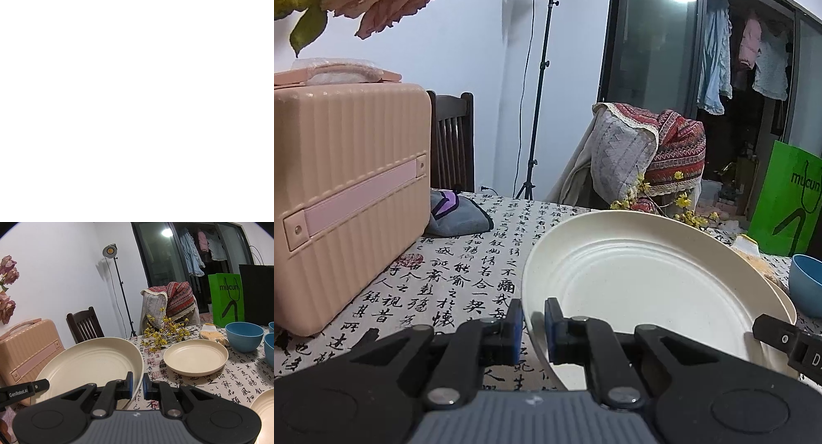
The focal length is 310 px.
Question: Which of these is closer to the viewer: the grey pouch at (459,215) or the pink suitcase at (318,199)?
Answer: the pink suitcase

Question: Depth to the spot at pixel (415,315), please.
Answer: around 0.307 metres

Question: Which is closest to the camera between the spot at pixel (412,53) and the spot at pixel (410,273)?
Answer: the spot at pixel (410,273)

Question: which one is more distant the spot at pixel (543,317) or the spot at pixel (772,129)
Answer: the spot at pixel (772,129)

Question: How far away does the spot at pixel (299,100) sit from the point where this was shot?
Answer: around 0.167 metres

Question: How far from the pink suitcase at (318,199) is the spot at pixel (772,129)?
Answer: around 4.445 metres

